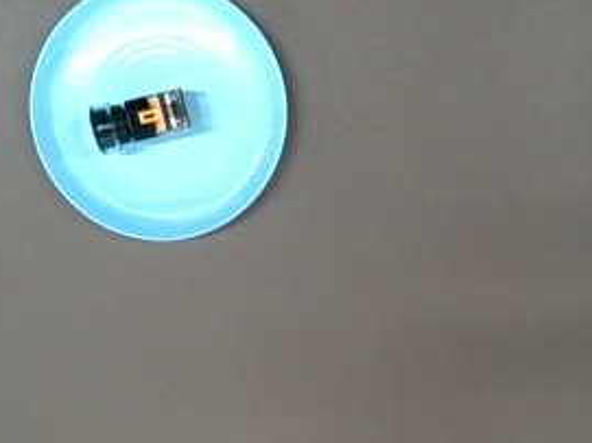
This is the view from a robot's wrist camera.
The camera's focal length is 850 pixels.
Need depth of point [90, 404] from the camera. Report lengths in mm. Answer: Estimated at 664mm.
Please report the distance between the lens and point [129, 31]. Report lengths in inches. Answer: It's about 24.2in away.
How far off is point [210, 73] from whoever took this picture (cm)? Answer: Point [210, 73] sits about 61.7cm away.
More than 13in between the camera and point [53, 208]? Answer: Yes.
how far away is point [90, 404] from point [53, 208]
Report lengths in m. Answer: They're about 0.157m apart.
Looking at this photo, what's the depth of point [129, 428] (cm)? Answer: About 66.5cm from the camera.
